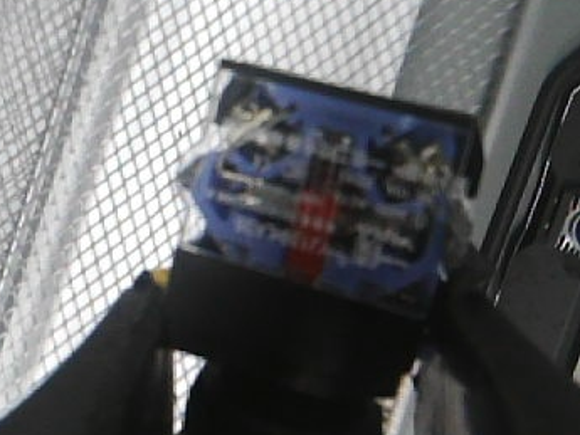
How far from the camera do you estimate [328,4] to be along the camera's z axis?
10.51 inches

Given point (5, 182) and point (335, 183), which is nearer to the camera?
point (335, 183)

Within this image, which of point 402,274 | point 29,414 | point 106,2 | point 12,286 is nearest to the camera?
point 29,414

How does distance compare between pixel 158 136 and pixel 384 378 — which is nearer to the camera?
pixel 384 378

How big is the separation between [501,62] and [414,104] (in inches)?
7.48

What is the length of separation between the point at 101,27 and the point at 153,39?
0.057 ft

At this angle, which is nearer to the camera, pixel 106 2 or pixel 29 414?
pixel 29 414

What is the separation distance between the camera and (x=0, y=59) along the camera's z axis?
0.874ft

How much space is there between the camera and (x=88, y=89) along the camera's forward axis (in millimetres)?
272

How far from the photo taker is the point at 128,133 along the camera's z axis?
0.27 m

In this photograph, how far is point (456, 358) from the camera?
10.0 cm

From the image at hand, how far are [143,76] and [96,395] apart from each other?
0.20 meters

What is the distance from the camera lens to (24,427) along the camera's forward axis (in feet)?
0.26

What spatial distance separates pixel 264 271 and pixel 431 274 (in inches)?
0.84

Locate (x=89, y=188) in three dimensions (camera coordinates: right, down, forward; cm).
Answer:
(-6.7, -1.0, 27.8)

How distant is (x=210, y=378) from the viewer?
114mm

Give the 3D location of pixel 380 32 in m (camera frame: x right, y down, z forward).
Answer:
(0.030, -0.061, 0.268)

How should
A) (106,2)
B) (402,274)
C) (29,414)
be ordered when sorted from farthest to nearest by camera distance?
(106,2), (402,274), (29,414)

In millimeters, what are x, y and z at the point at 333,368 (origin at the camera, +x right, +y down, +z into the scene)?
(6, 19, 107)

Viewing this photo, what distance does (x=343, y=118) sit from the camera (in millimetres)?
105

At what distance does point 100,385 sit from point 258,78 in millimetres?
43

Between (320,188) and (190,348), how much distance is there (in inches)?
1.08

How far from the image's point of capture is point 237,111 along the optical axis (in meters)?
0.11
